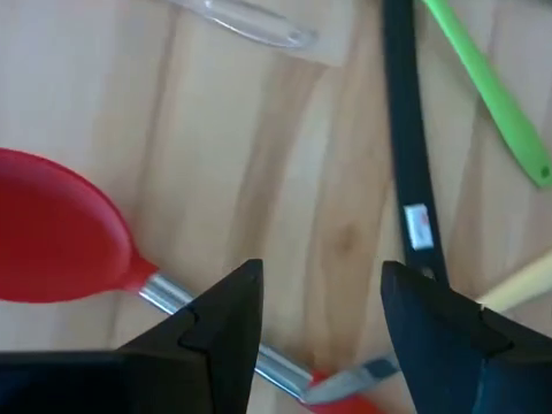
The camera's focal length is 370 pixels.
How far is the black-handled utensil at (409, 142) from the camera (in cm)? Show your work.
True size ≈ 2.1 cm
Edges: (391, 145), (425, 141)
Size in the image = sqrt((425 - 391)^2 + (145 - 141)^2) = 34 px
Depth = focal length * true size / size in the image = 370 * 2.1 / 34 = 22.9 cm
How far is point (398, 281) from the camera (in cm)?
9.1
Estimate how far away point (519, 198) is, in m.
0.232
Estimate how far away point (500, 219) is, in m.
0.231
